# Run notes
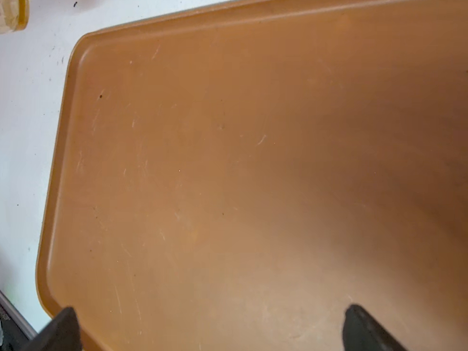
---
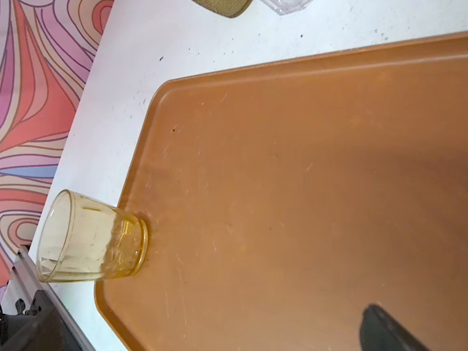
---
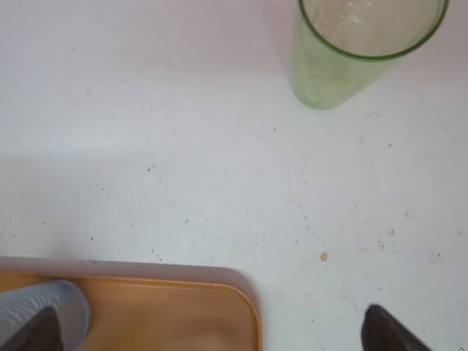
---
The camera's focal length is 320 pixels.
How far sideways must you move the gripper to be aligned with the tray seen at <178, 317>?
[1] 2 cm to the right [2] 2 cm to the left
2
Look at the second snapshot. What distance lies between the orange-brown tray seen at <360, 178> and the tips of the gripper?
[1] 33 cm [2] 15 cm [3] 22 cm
2
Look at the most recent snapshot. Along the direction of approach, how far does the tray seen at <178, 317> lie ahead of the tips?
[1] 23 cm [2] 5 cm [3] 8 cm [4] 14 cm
4
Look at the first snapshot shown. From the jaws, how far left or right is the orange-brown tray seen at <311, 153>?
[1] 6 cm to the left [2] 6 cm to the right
2
